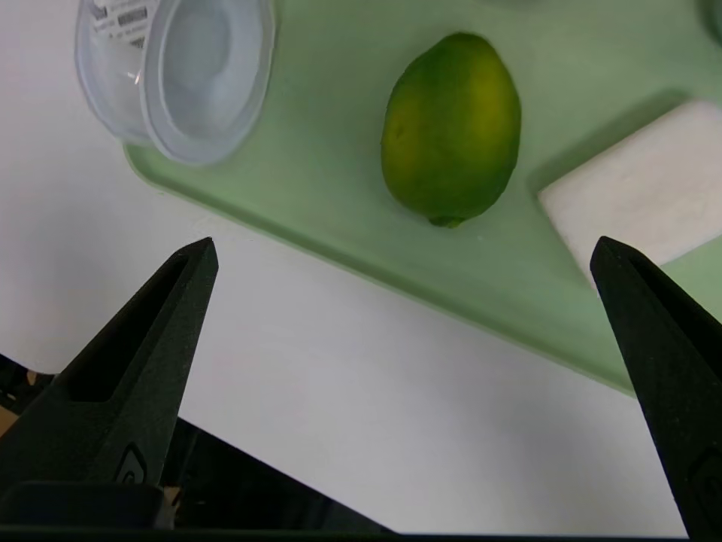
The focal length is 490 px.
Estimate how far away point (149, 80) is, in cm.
20.2
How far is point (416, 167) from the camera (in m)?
0.214
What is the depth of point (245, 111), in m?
0.279
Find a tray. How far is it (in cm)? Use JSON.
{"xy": [608, 59], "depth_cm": 24.3}
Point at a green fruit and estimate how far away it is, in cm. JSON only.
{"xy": [451, 129], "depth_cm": 20.4}
